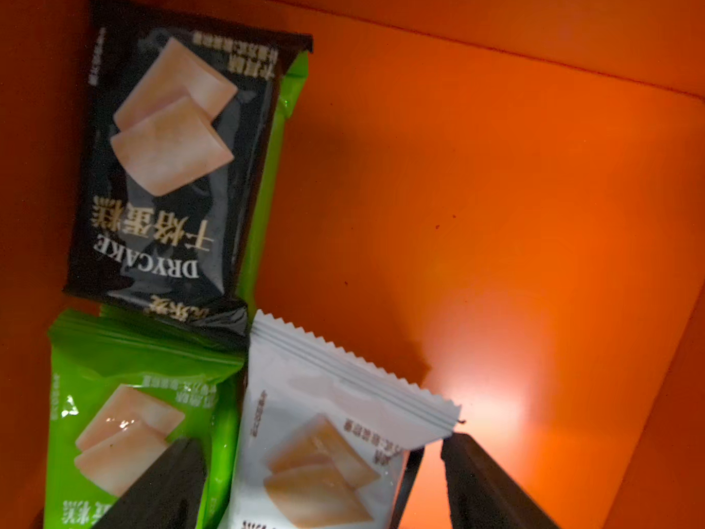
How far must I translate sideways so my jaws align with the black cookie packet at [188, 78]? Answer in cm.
Left: 3.0cm.

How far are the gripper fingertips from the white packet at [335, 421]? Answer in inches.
0.6in.

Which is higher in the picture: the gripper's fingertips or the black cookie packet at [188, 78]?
The black cookie packet at [188, 78].

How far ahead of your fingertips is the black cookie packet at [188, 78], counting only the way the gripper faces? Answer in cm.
2.6cm.

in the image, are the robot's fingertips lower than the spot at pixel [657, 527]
No.

